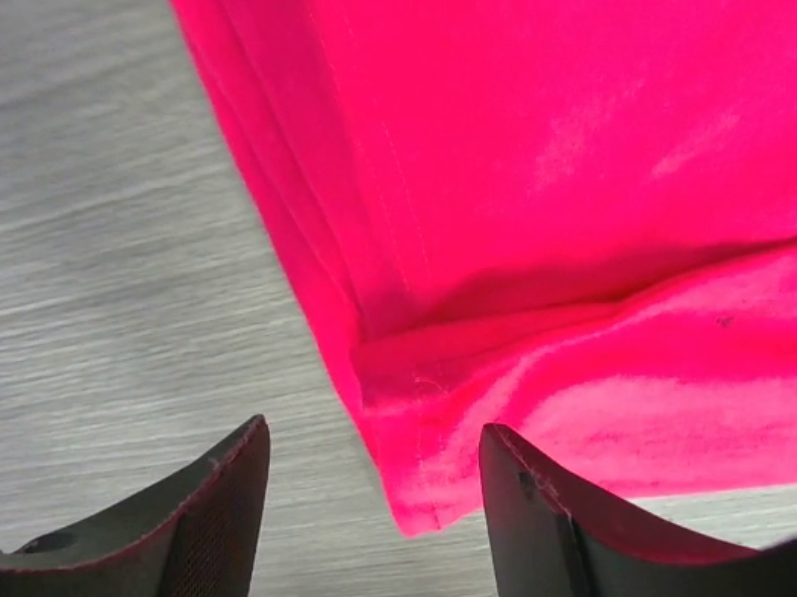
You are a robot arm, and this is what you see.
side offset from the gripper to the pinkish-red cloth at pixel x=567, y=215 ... right: 49 millimeters
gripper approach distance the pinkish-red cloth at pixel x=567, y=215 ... 43 millimeters
